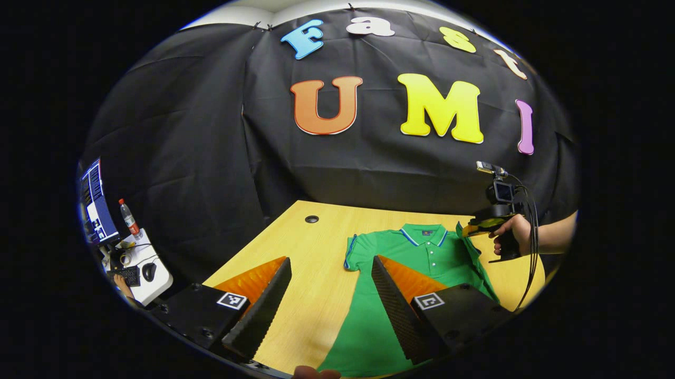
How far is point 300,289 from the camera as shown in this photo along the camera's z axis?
305 mm

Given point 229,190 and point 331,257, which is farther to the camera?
point 229,190

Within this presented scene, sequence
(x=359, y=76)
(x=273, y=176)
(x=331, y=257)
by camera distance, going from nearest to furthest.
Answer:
(x=331, y=257), (x=359, y=76), (x=273, y=176)

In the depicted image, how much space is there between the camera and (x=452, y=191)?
1.809 ft

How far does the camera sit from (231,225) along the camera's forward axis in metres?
0.650

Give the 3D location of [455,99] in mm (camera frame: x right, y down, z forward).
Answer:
(441, -389, 412)

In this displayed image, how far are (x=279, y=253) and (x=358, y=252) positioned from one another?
0.217 metres

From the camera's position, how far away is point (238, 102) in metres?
0.558

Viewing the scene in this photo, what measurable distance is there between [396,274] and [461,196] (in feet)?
2.088

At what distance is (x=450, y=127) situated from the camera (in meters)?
0.467

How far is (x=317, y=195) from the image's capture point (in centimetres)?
73.3

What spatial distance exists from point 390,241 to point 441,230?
19.4cm

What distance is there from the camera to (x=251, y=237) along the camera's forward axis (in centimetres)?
75.0

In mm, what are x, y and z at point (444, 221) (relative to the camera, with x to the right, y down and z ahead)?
(420, 134, 546)

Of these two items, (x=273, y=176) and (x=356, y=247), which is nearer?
(x=356, y=247)

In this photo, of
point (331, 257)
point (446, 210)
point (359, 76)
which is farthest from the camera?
point (446, 210)

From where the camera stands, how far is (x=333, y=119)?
1.979ft

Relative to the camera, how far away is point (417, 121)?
0.506 metres

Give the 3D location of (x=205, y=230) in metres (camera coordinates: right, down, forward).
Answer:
(-0.560, 0.191, 0.541)

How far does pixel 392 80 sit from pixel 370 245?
0.661 metres

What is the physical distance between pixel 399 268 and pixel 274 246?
1.380ft

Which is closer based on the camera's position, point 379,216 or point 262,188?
point 379,216

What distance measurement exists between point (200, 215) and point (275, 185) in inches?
15.26
